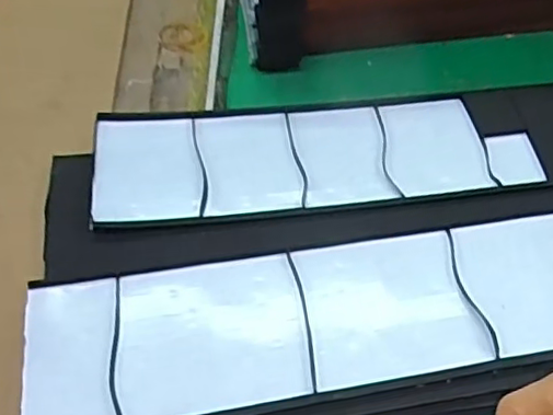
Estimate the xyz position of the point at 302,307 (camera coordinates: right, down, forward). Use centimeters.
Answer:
(1.5, 5.5, 37.3)

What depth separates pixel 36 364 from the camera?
36.4 cm

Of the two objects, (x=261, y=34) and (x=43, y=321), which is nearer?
(x=43, y=321)

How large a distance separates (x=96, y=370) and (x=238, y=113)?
0.690ft

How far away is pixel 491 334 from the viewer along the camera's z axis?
356 mm

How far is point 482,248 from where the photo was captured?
1.290 ft

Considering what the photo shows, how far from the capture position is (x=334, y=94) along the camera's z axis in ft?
1.659

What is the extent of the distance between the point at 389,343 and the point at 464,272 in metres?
0.064

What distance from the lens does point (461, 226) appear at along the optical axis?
406mm

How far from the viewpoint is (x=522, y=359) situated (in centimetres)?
35.1

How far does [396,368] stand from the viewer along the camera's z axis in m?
0.352

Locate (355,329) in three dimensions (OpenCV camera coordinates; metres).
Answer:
(0.043, 0.067, 0.365)

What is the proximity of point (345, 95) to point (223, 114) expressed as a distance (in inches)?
3.64

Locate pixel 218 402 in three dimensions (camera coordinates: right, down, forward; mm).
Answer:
(-30, 100, 346)

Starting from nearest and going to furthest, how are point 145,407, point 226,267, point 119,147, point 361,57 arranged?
point 145,407, point 226,267, point 119,147, point 361,57

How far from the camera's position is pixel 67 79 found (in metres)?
0.510

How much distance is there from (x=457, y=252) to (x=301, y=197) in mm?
104

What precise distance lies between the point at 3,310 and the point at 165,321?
93 mm

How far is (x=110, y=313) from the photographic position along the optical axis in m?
0.377

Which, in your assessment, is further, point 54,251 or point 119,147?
point 119,147

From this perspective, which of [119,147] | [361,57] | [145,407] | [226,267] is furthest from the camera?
[361,57]

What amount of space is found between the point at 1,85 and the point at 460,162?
13.16 inches

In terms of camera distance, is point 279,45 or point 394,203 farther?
point 279,45
